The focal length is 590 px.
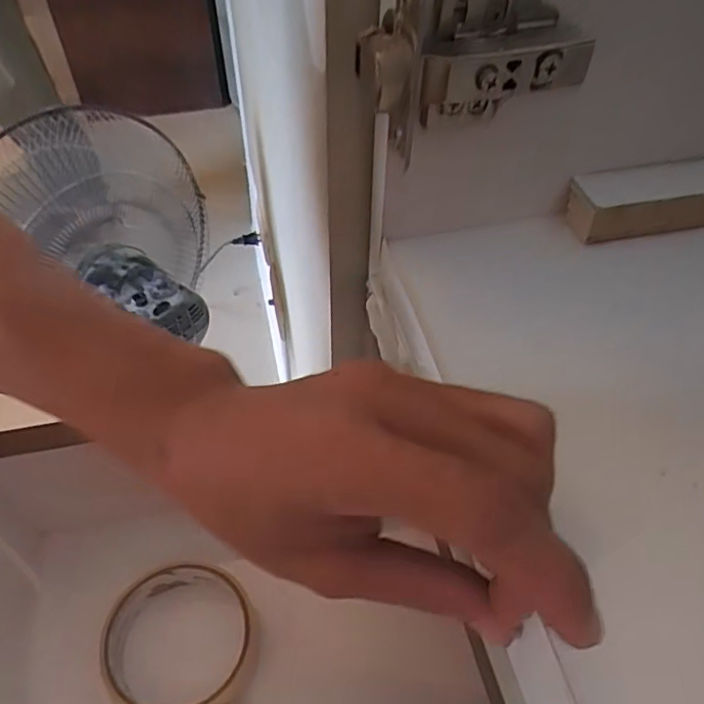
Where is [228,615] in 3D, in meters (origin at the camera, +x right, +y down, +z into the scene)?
(-0.076, 0.161, 0.342)

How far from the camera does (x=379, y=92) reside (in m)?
0.236

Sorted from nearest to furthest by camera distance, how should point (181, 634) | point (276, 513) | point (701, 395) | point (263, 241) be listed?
point (276, 513), point (701, 395), point (181, 634), point (263, 241)

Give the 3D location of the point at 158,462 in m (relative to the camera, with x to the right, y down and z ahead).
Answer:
(-0.069, 0.039, 0.203)

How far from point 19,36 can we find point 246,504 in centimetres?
126.1

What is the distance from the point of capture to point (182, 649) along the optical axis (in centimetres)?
32.9

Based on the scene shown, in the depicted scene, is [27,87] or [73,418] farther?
[27,87]

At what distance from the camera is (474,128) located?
0.878ft

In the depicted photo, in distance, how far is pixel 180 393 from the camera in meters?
0.217

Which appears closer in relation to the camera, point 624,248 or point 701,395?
point 701,395

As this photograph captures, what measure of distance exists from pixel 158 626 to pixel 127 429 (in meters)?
0.194

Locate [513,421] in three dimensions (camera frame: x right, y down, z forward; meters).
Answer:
(0.047, 0.021, 0.175)

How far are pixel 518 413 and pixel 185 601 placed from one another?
26.7cm

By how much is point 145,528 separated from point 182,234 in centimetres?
51.8

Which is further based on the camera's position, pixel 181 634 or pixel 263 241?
pixel 263 241

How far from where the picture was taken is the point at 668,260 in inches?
11.44

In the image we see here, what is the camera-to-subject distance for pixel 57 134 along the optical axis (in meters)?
0.681

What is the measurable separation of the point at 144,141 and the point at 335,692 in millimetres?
749

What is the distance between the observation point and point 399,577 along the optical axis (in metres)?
0.183

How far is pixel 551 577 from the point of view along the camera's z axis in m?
0.142

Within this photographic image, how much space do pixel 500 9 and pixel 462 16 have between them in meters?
0.014

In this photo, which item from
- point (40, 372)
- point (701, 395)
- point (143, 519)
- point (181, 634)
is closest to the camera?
point (40, 372)

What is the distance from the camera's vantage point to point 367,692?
0.308 meters
